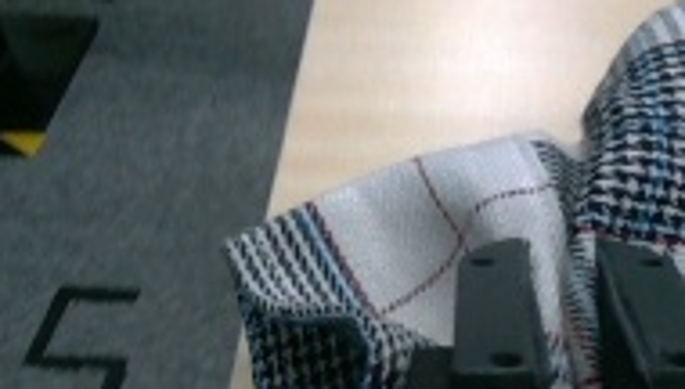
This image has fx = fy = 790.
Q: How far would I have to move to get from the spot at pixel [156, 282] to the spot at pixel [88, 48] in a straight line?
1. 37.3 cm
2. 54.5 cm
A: 2
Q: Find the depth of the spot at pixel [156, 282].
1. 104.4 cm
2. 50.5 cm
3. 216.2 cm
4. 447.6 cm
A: 1
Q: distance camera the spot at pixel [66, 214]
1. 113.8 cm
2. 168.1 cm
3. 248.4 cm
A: 1
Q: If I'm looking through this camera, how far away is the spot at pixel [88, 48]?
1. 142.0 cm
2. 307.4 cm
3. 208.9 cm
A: 1
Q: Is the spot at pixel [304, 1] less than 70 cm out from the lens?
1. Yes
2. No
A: 2
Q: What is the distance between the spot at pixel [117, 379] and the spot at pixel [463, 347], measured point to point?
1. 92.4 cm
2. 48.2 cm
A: 1
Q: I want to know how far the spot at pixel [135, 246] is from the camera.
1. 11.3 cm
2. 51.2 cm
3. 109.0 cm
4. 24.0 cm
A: 3
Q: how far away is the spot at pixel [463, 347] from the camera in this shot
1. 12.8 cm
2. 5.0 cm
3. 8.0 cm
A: 3
